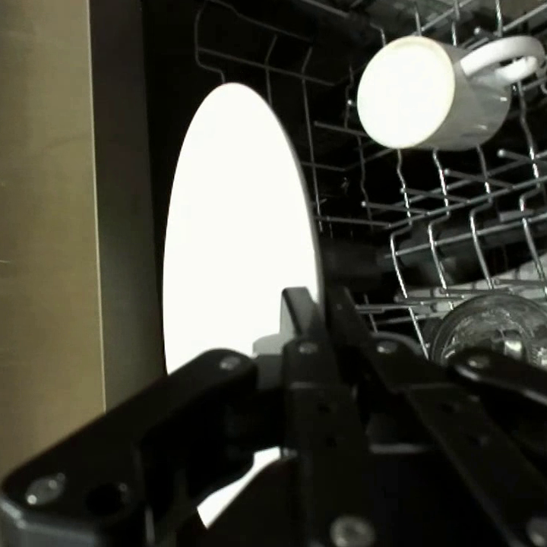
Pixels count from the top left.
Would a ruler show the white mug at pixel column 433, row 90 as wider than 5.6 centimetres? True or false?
true

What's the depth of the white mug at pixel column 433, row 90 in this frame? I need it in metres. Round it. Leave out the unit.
0.40

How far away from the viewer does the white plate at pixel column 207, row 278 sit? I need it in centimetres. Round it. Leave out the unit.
29

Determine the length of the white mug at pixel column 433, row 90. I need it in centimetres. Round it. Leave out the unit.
12

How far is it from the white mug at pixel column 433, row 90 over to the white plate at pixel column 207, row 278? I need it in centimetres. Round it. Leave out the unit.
24

